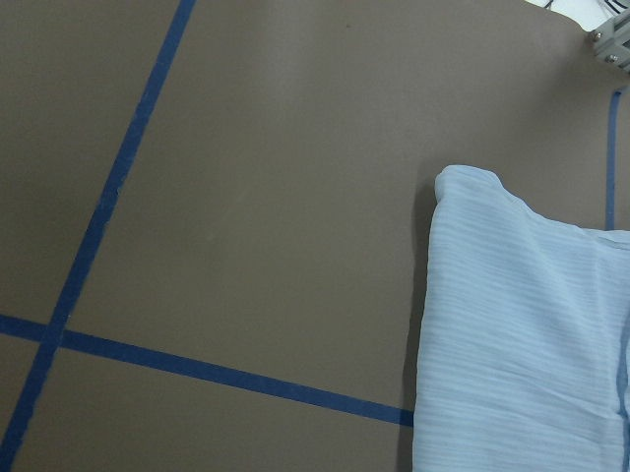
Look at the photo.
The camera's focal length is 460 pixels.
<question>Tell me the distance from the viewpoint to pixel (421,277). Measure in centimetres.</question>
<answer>Approximately 33.8cm.</answer>
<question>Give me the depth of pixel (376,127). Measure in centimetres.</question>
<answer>Maybe 35.6cm.</answer>
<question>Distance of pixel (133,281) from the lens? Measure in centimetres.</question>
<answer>It's roughly 27.4cm from the lens.</answer>
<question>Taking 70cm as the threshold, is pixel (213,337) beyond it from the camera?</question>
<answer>Nope.</answer>
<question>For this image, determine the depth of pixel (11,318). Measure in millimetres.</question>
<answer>250mm or so.</answer>
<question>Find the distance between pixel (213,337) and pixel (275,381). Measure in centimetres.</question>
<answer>Close to 4.7cm.</answer>
